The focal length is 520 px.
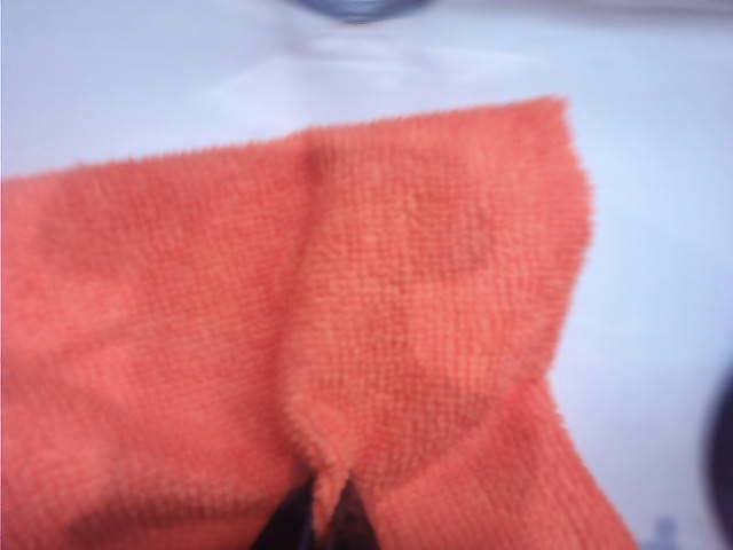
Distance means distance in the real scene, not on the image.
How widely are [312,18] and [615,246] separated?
4.12 inches

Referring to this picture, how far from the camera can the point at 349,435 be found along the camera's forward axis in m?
0.095

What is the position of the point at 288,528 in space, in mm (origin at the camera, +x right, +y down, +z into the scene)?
(-13, 39, 80)

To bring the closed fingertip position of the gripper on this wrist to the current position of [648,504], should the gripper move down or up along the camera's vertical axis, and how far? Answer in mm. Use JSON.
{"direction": "down", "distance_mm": 24}

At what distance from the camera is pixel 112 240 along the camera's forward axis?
0.367ft

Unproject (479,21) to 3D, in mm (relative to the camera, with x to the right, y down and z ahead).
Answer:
(31, -72, 150)

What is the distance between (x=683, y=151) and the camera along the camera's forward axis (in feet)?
0.509

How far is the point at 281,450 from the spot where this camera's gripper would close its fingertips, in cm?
0.9

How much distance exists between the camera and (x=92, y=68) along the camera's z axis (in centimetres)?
13.2

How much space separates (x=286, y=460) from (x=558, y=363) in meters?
0.079

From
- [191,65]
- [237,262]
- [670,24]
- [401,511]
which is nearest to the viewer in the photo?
[401,511]

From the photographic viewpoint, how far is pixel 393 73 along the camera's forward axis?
5.67 inches

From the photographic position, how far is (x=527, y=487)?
92mm

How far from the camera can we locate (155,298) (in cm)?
11.0

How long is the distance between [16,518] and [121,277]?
0.048 m

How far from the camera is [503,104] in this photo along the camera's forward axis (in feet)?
0.478

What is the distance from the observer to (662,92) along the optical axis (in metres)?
0.157

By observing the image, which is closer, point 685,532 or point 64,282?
point 64,282

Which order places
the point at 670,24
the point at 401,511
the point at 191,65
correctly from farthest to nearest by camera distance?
1. the point at 670,24
2. the point at 191,65
3. the point at 401,511

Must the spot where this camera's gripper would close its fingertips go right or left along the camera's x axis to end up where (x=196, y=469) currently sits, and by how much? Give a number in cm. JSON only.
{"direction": "left", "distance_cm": 2.3}

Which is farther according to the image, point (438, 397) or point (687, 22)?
point (687, 22)

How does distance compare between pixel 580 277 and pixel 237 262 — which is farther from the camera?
pixel 580 277

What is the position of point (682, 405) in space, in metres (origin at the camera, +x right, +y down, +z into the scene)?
(0.085, 0.036, 0.144)

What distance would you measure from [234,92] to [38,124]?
4.8 centimetres

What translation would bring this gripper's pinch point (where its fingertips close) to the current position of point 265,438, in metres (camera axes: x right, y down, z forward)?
(-0.012, -0.006, 0.004)

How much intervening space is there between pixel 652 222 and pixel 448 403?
0.310ft
